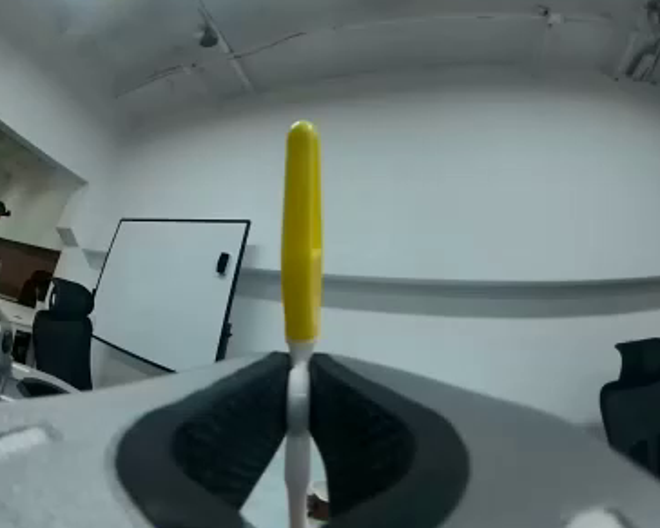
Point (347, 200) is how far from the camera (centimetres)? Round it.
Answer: Around 167 centimetres
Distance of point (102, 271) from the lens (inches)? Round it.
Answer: Around 68 inches
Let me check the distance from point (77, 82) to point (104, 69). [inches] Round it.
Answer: Around 15 inches
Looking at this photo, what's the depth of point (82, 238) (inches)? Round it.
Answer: Around 83 inches
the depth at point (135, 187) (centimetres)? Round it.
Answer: Around 219 centimetres
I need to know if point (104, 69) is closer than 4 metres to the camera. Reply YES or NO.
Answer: YES
